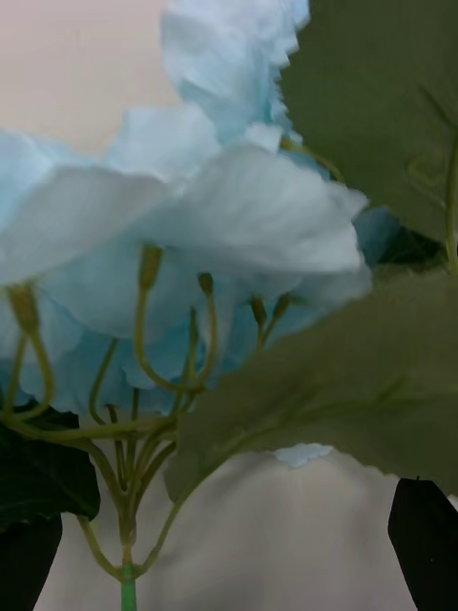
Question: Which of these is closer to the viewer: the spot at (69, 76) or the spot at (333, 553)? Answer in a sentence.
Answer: The nearer one is the spot at (333, 553).

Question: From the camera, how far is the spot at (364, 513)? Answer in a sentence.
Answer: The camera is 0.149m from the spot at (364, 513).

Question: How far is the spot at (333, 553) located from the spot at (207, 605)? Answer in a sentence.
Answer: They're about 0.050m apart.

